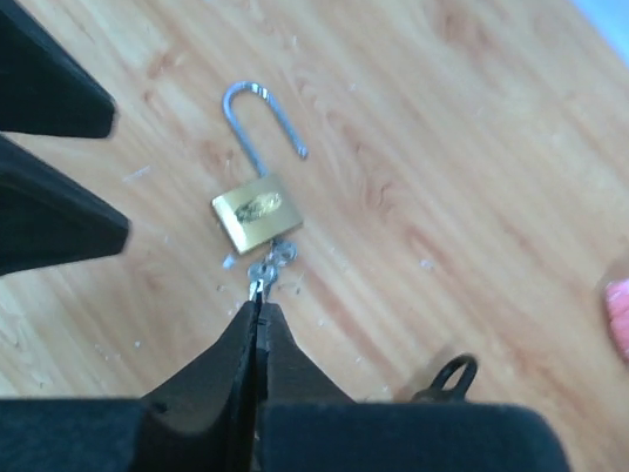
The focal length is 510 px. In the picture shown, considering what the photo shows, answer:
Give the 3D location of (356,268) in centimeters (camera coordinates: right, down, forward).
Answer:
(3.2, 2.5, 39.7)

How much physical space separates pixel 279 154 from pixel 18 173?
0.32 m

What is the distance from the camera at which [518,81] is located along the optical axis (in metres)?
0.51

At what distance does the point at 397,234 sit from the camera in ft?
1.37

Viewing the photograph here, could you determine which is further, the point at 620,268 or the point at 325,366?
the point at 620,268

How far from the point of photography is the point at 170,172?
374mm

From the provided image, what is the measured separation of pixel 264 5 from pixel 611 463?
479mm

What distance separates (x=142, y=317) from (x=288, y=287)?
0.349 ft

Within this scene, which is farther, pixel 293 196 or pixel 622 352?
pixel 622 352

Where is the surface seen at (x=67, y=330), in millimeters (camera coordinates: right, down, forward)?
(-163, 62, 321)

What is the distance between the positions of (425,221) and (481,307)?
84 mm

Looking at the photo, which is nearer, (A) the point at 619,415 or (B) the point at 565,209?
(A) the point at 619,415

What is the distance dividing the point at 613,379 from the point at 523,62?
1.010 ft

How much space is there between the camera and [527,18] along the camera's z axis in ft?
1.77

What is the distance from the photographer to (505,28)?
0.52 meters

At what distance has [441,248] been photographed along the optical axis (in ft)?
1.40

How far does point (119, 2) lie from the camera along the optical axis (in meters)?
0.40

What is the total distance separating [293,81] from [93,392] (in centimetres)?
28.8

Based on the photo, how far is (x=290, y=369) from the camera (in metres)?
0.09

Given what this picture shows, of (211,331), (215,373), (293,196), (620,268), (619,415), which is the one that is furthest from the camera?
(620,268)

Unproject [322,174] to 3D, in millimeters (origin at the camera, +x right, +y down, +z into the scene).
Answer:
(5, -50, 412)

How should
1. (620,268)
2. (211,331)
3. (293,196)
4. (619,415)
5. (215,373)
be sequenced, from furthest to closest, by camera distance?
(620,268) → (619,415) → (293,196) → (211,331) → (215,373)

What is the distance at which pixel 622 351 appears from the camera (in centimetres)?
44.9
